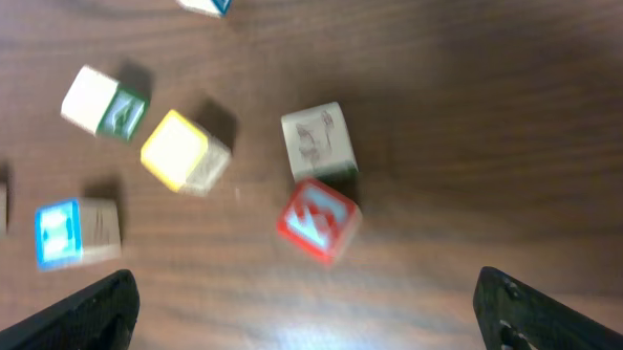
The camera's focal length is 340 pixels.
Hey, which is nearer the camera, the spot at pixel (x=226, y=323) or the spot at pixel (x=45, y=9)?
spot at pixel (x=226, y=323)
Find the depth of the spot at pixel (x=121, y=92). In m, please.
0.197
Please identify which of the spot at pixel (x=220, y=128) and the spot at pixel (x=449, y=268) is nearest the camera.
spot at pixel (x=449, y=268)
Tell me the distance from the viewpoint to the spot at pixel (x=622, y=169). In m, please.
0.166
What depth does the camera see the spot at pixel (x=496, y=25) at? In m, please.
0.187
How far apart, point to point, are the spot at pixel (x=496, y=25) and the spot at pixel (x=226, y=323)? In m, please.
0.222
